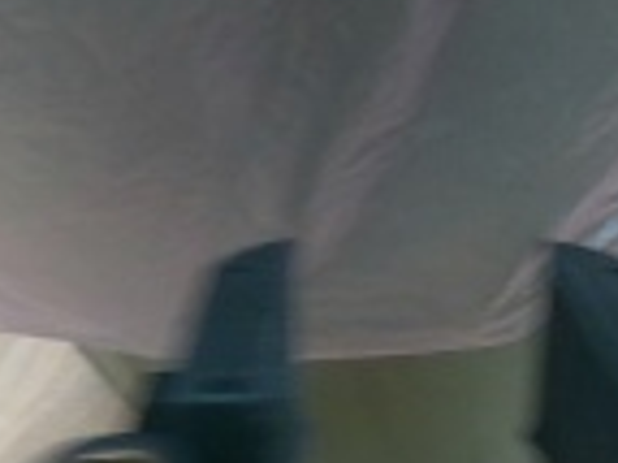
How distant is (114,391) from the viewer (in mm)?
216

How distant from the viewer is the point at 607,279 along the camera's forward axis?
9.6cm

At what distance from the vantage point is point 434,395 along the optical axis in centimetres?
15.2

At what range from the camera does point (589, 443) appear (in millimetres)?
85

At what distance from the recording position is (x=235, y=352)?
0.087m

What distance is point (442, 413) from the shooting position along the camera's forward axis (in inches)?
6.19

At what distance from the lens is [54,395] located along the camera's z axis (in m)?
0.224

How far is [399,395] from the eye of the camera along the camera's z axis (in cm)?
15.2

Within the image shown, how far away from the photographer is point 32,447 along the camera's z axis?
21.4 centimetres
